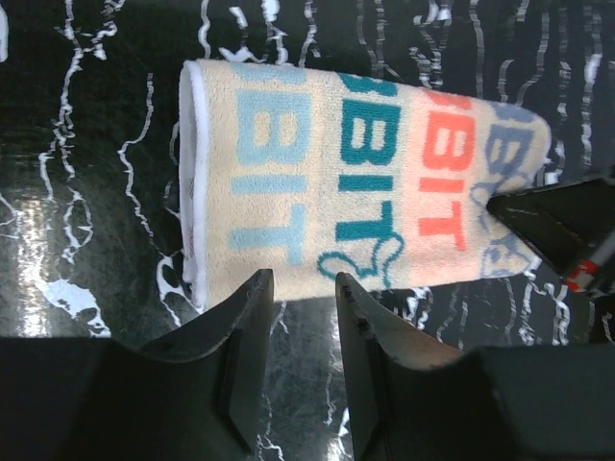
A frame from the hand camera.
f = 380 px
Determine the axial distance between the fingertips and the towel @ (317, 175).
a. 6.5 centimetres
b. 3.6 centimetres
a
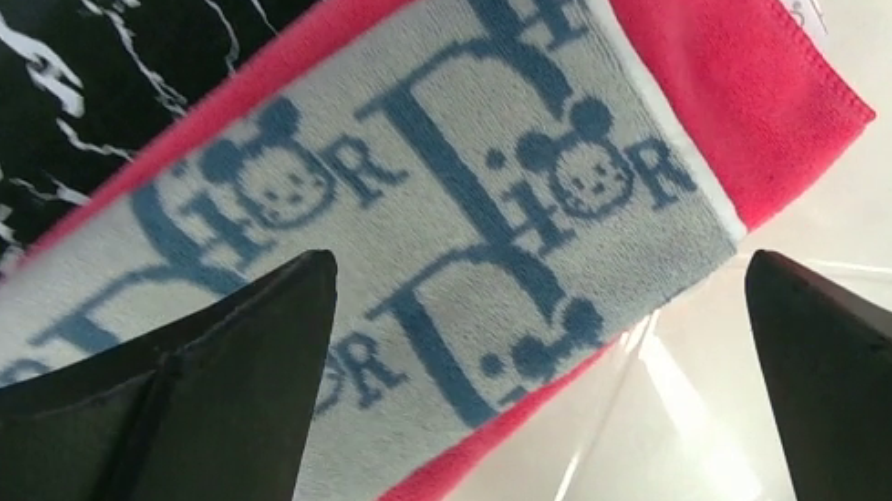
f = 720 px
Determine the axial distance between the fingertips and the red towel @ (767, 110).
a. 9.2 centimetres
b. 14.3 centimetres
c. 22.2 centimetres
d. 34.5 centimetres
a
